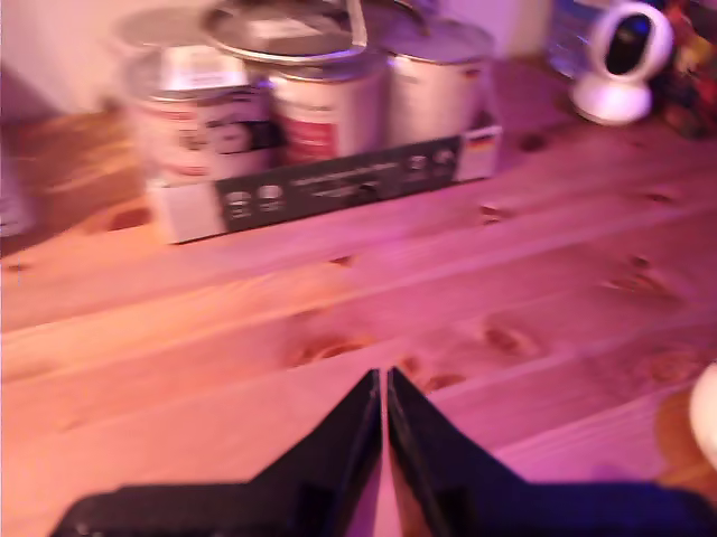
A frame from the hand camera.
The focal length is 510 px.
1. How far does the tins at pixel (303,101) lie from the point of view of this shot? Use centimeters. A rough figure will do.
About 36 centimeters
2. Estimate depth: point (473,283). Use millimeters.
About 376 millimeters
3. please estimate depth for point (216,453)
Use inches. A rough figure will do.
About 11 inches
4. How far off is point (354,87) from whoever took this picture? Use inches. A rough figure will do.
About 14 inches
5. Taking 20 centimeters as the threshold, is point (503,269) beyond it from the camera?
Yep
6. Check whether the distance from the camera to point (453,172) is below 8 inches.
Nope
